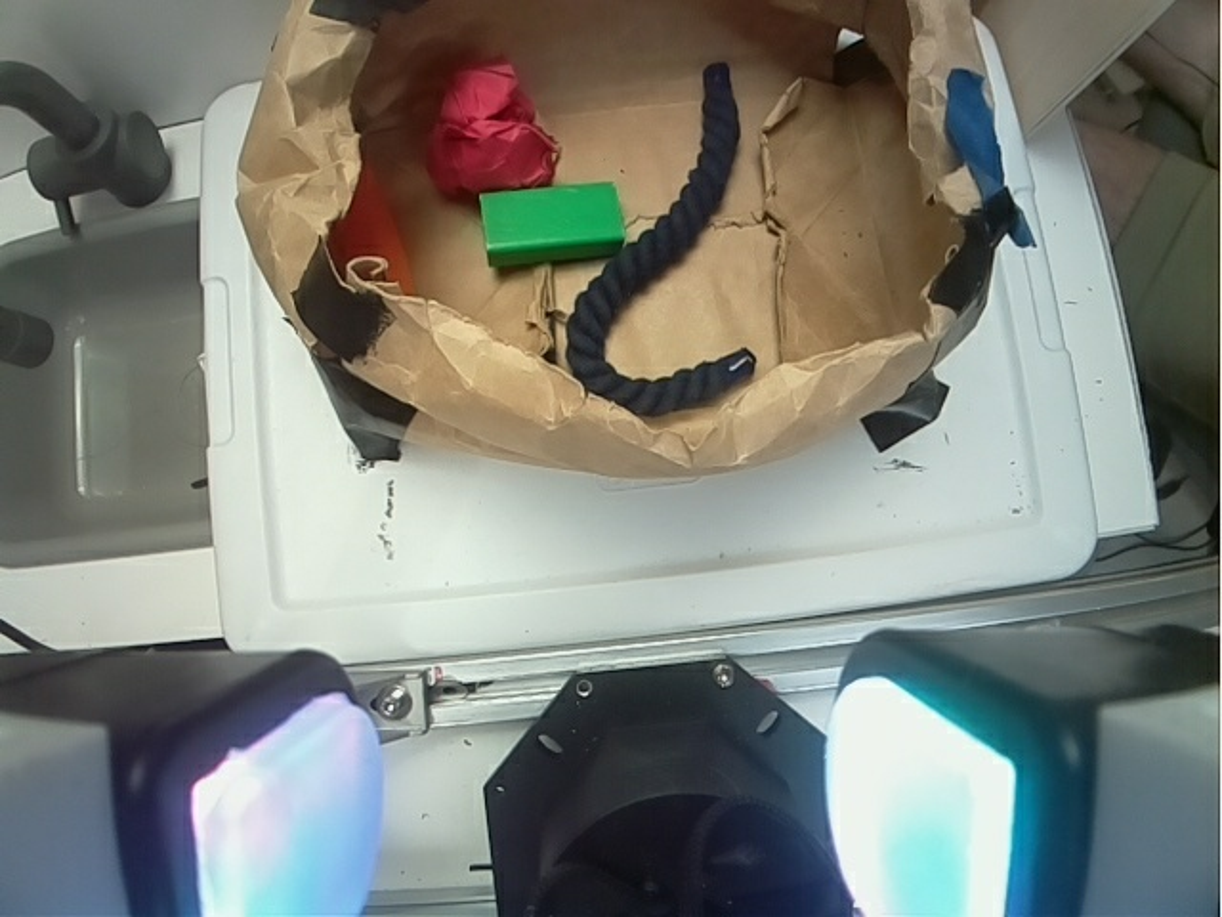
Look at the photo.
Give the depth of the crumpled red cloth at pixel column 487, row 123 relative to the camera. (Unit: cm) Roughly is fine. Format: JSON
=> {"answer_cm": 25}
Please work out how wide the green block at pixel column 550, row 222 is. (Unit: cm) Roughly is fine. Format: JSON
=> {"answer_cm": 3}
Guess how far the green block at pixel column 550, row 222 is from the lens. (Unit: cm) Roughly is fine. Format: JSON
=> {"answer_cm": 27}
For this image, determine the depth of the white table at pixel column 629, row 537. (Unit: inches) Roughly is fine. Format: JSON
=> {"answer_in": 11}
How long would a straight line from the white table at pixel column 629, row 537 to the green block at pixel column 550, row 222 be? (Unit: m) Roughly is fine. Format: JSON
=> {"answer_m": 0.14}
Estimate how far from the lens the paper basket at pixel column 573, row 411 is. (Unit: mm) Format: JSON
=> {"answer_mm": 161}
